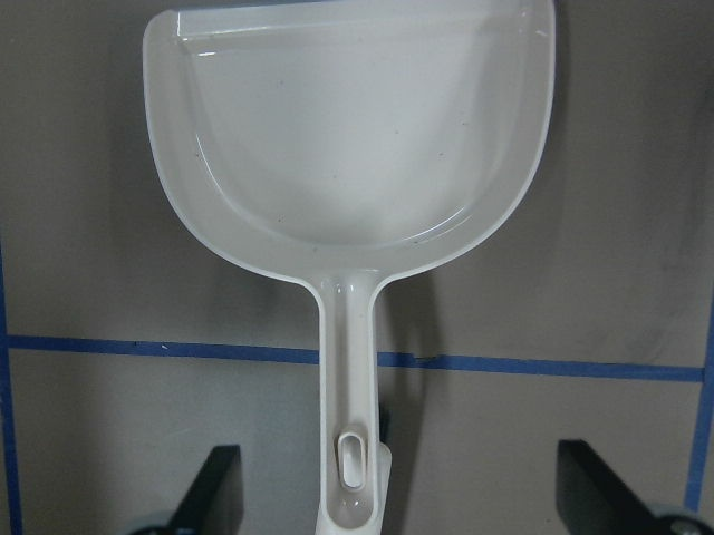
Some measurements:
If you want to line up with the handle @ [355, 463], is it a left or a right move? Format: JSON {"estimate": "left"}
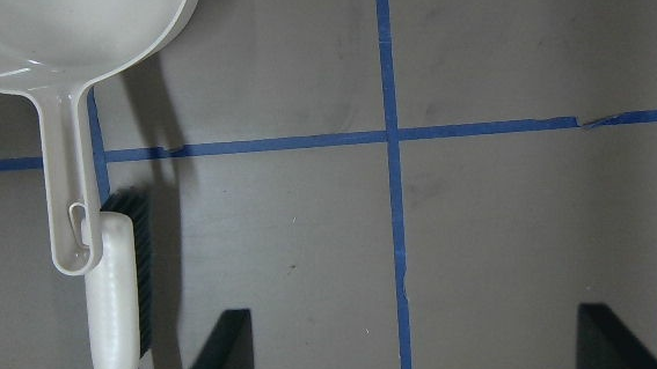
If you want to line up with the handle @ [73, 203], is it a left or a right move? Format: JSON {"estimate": "left"}
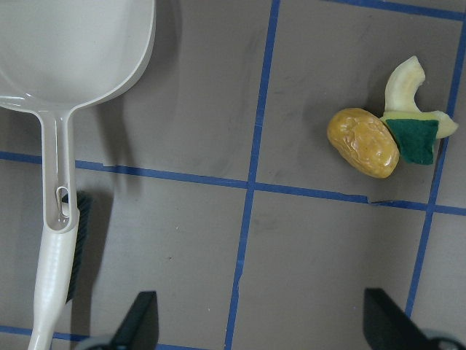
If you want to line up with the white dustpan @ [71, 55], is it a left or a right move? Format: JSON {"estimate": "left"}
